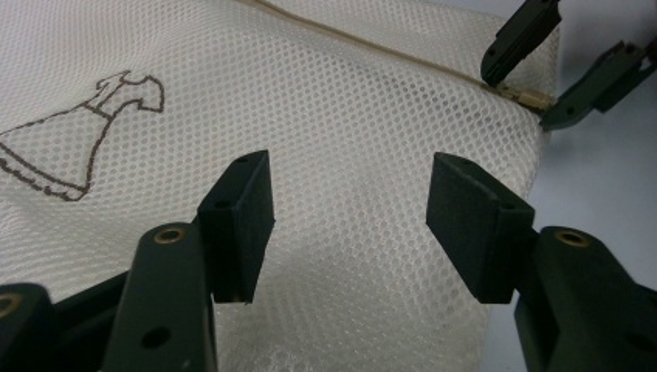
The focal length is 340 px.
Estimate the true distance between the spot at pixel 165,36 and the spot at pixel 397,287.
a) 9.7 cm
b) 5.0 cm
c) 18.7 cm
d) 2.6 cm

c) 18.7 cm

Need depth of the spot at pixel 307,172 from the camera.
a) 70.6 cm
b) 32.6 cm
c) 152.5 cm
d) 15.1 cm

d) 15.1 cm

Looking at this photo, what's the depth of the spot at pixel 192,273?
a) 6.1 cm
b) 8.8 cm

a) 6.1 cm

Is the spot at pixel 368,301 more distant from the camera than 8.7 cm?
a) Yes
b) No

a) Yes

what is distance of the spot at pixel 55,242 to the camera
a) 50.3 cm
b) 24.6 cm
c) 12.1 cm

c) 12.1 cm

